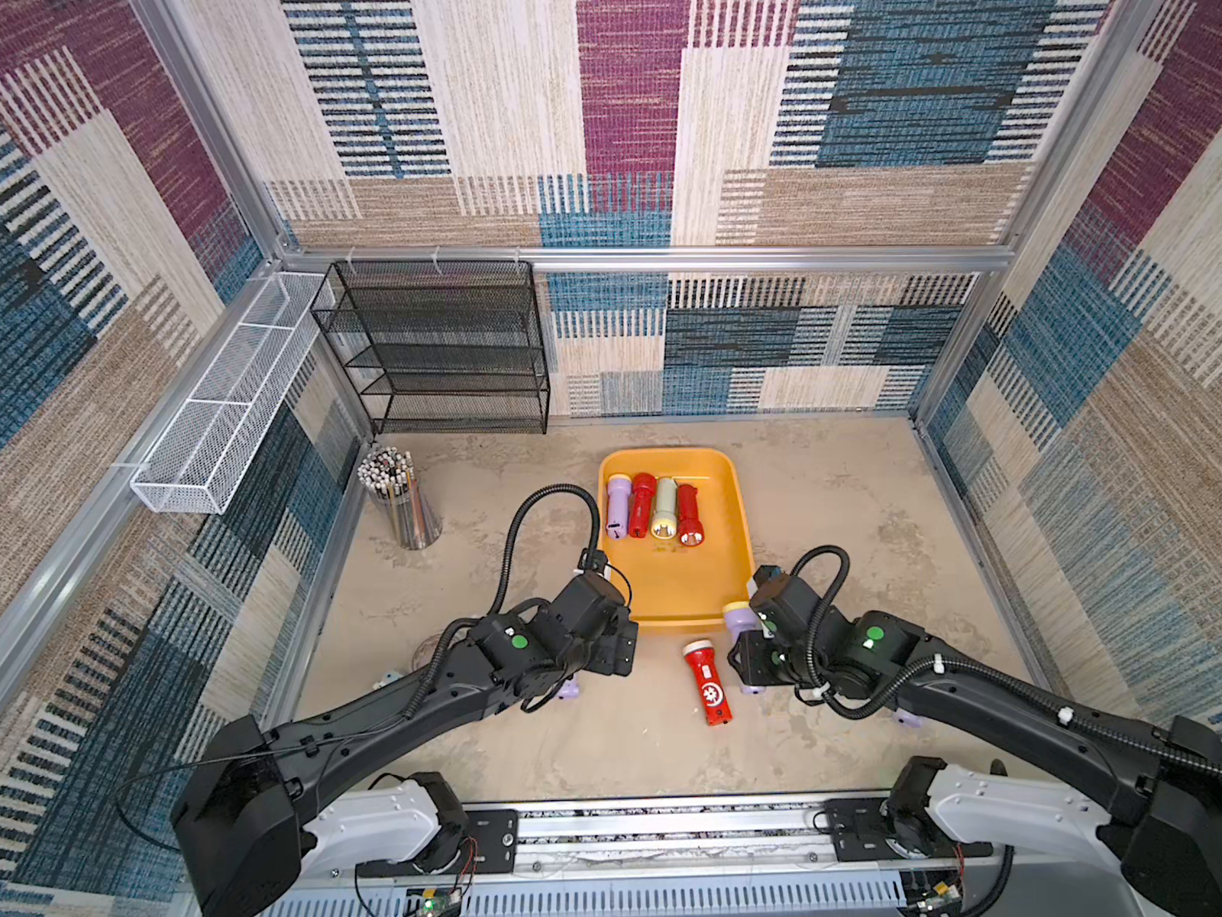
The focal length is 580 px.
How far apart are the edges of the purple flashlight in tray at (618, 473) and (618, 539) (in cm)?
13.1
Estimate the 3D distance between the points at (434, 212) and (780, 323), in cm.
63.4
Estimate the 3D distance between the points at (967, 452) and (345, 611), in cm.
117.0
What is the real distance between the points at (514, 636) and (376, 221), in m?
0.714
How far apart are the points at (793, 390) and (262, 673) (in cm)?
109.2
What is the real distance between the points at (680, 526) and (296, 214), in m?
0.793
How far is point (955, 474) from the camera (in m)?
1.161
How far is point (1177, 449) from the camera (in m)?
0.687
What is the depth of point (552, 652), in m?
0.598
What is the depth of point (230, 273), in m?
0.855
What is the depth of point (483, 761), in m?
0.818
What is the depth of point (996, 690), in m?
0.493
